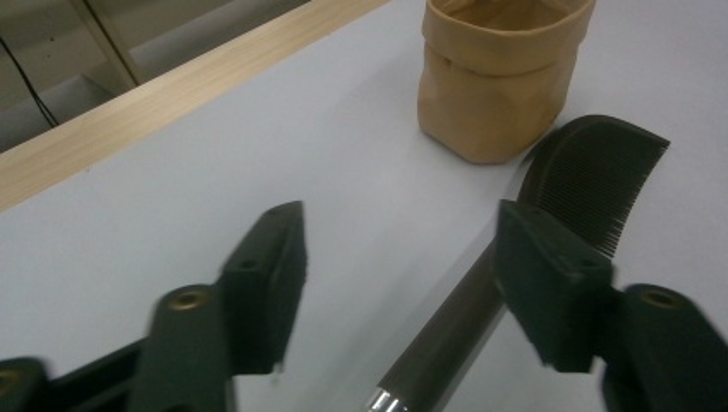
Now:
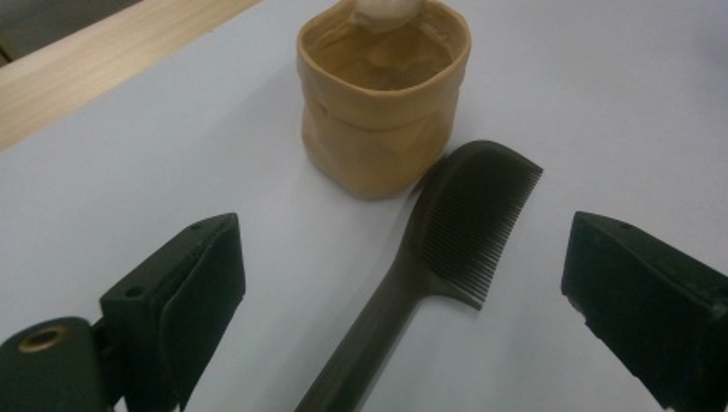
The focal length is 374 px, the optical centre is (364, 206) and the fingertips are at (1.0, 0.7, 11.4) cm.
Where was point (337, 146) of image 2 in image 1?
[456, 102]
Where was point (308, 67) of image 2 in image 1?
[436, 18]
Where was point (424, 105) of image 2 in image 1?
[550, 50]
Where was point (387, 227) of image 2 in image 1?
[499, 191]
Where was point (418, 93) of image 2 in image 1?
[546, 34]
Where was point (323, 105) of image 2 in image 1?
[447, 57]
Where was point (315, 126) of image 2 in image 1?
[435, 85]
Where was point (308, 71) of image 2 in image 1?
[435, 22]
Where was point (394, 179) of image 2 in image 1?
[510, 137]
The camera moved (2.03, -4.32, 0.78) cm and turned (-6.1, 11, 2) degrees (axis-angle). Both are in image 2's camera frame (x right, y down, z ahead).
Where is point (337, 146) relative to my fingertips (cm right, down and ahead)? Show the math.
Match in image 1: (456, 102)
Lens distortion: small
With the camera's turn undone = (456, 102) rotated by (6.1, -11, -2) degrees = (380, 59)
Disparity in y = 59 - 146 = -87 px
Pixels from centre = 59 - 206 = -147 px
Depth = (focal length * move down - pixels from centre * move ahead) / disparity = (374 * (-4.32) - (-147) * 0.78) / (-87) = (-1615.68 - (-114.66)) / (-87) = -1501.02 / (-87) = 17.3 cm
Right of the camera = (x - centre x) * depth / focal length = (337 - 364) * 17.3 / 374 = -1.2 cm
Down from the camera = (y - centre y) * depth / focal length = (146 - 206) * 17.3 / 374 = -2.8 cm
Offset = (right, down, depth) - fingertips = (-1.2, -2.8, 17.3) - (1.0, 0.7, 11.4) = (-2.2, -3.5, 5.9) cm
Between the fingers? no
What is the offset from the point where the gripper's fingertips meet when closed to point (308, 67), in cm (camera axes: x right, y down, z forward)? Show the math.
Match in image 1: (436, 18)
Lens distortion: small
With the camera's turn undone = (436, 18) rotated by (6.1, -11, -2) degrees = (358, -32)
Disparity in y = -32 - 67 = -99 px
Pixels from centre = -32 - 206 = -238 px
Depth = (focal length * move down - pixels from centre * move ahead) / disparity = (374 * (-4.32) - (-238) * 0.78) / (-99) = (-1615.68 - (-185.64)) / (-99) = -1430.04 / (-99) = 14.4 cm
Right of the camera = (x - centre x) * depth / focal length = (308 - 364) * 14.4 / 374 = -2.2 cm
Down from the camera = (y - centre y) * depth / focal length = (67 - 206) * 14.4 / 374 = -5.4 cm
Offset = (right, down, depth) - fingertips = (-2.2, -5.4, 14.4) - (1.0, 0.7, 11.4) = (-3.2, -6.1, 3.0) cm
Between the fingers? no
